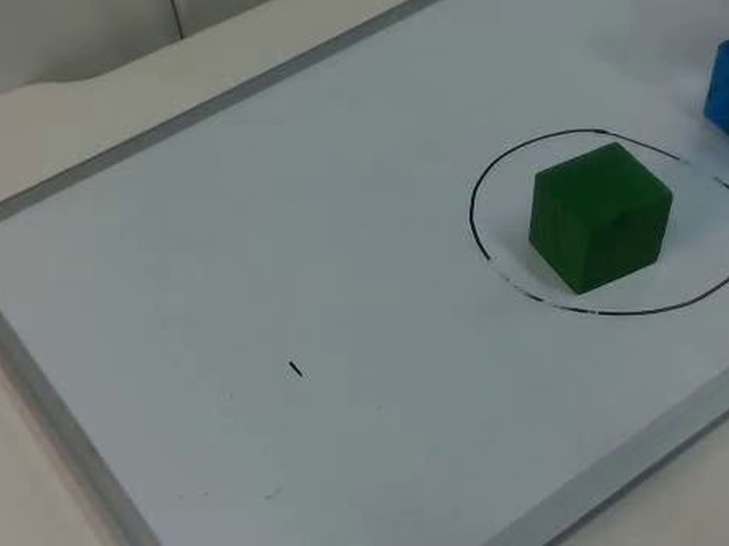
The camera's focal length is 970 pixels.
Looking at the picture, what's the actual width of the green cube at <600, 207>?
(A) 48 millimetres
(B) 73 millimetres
B
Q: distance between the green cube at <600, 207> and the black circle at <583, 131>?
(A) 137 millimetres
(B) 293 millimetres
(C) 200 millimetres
A
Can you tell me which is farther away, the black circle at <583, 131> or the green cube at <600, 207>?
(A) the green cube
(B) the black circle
B
